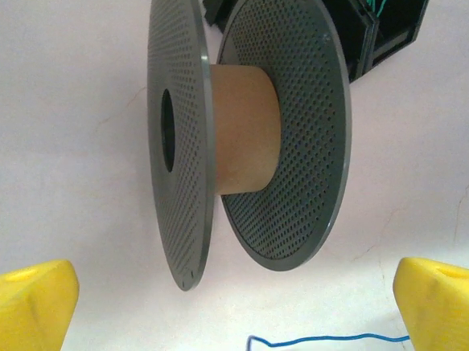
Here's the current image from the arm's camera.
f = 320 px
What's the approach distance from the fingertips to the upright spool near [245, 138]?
8.4 cm
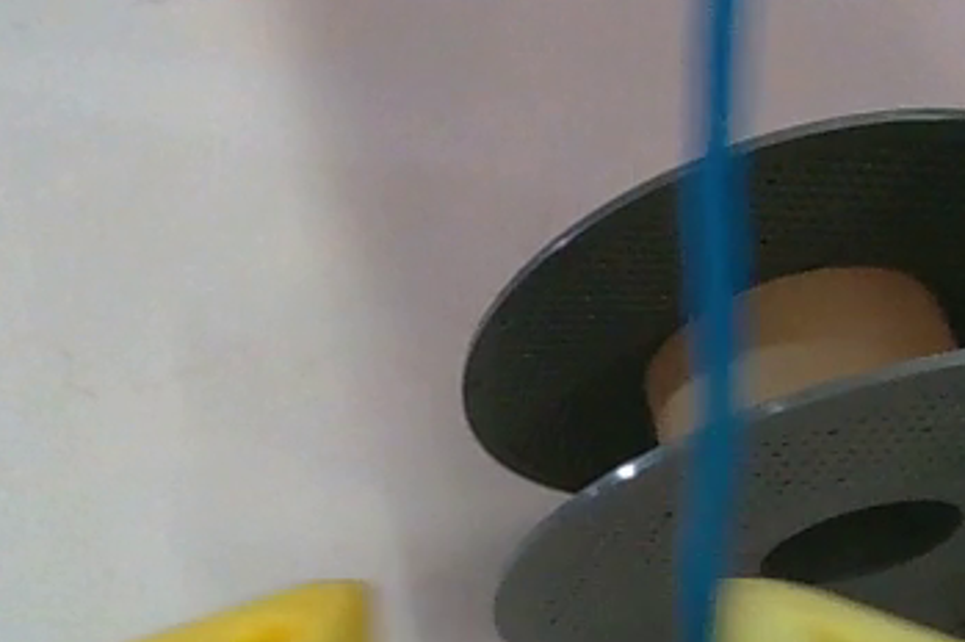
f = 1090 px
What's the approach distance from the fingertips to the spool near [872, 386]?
10.4 cm
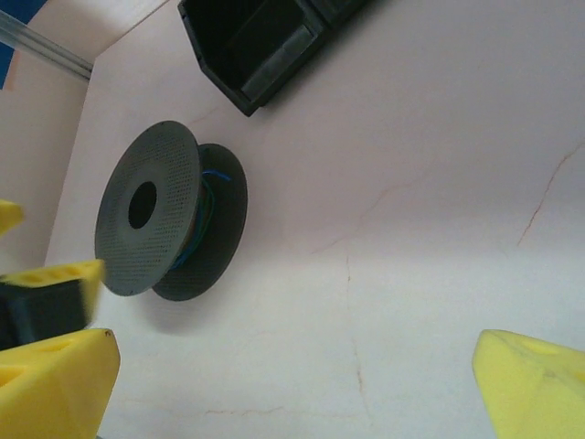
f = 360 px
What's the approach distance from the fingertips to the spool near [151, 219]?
26.2 cm
